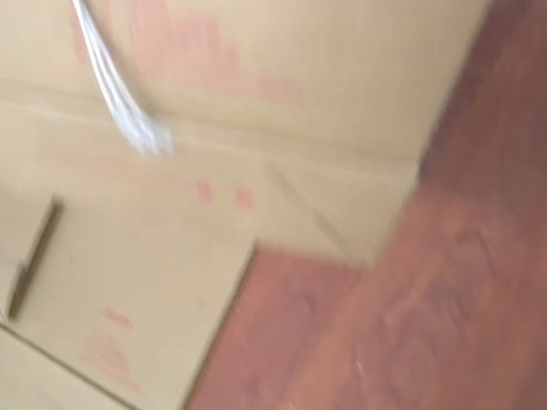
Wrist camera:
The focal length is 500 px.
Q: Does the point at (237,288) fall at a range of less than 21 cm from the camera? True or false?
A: False.
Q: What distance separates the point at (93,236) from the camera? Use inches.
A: About 14.4 in.
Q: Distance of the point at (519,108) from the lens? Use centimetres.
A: About 34.8 cm.
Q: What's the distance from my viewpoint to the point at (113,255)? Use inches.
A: About 13.9 in.
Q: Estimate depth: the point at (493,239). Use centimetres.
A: About 30.5 cm.
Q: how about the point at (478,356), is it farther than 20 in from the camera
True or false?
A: False.
